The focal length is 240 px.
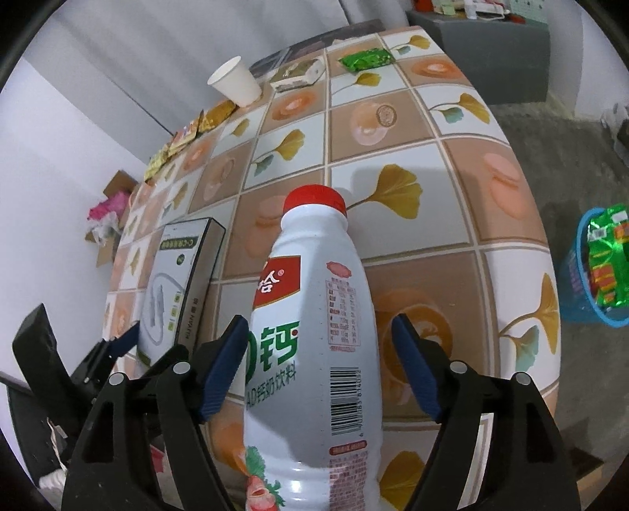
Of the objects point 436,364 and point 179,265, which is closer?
point 436,364

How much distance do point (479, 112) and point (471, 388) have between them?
8.99 inches

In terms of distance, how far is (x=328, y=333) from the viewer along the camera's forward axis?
3.35 inches

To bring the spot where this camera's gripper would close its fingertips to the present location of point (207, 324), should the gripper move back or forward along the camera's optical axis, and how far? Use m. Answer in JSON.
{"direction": "forward", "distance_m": 0.066}

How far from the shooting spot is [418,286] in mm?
131

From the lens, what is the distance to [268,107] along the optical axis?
12.09 inches

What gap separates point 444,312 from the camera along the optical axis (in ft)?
0.39

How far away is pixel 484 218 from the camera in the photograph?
127 mm

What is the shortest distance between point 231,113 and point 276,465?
0.48 m

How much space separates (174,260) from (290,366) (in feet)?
0.63

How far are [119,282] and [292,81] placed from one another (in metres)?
0.46

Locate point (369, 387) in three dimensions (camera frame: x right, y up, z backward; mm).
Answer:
(19, -48, -82)

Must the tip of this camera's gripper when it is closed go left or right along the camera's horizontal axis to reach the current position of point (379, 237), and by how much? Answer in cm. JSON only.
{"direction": "right", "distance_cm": 3.8}

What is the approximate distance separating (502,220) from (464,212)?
28mm

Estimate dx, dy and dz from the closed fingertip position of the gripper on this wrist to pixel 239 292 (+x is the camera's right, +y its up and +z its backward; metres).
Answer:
(-0.068, 0.010, -0.063)

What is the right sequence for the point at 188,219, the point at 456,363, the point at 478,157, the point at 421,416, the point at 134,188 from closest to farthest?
1. the point at 456,363
2. the point at 421,416
3. the point at 478,157
4. the point at 188,219
5. the point at 134,188

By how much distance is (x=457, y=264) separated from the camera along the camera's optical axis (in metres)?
0.12

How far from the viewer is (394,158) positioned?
0.17 metres

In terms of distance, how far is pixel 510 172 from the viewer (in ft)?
0.42

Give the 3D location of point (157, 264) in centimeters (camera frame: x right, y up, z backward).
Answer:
(-18.0, -0.4, -22.4)

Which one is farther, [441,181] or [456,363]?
[441,181]

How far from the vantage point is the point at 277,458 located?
0.204 ft

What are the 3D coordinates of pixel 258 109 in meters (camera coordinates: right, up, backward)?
(-0.098, 0.240, -0.320)

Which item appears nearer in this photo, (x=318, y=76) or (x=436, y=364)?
(x=436, y=364)

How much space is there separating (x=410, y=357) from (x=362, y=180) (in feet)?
0.45

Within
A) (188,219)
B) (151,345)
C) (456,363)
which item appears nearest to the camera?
(456,363)

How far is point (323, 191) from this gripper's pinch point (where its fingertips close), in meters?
0.08
